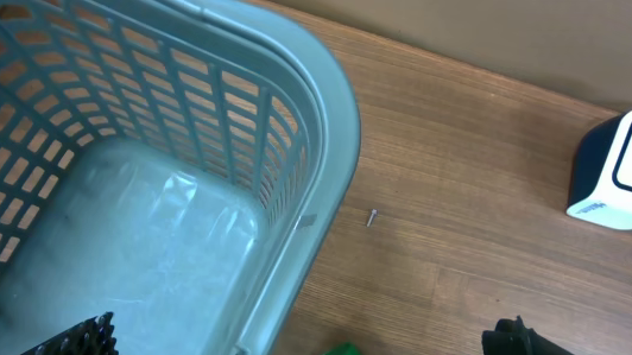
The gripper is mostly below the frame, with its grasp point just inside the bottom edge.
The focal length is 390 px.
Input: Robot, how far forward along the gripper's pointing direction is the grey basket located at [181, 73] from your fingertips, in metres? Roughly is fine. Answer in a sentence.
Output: The approach-axis offset between the TCP and the grey basket located at [181, 73] is 0.21 metres.
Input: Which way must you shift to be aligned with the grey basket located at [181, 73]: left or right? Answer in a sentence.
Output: For alignment with the grey basket located at [181, 73], the direction of travel is left.
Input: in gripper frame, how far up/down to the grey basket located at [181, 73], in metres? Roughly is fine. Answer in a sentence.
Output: The up/down move of the end effector in its own frame that lines it up with the grey basket located at [181, 73] is 0.04 metres up.
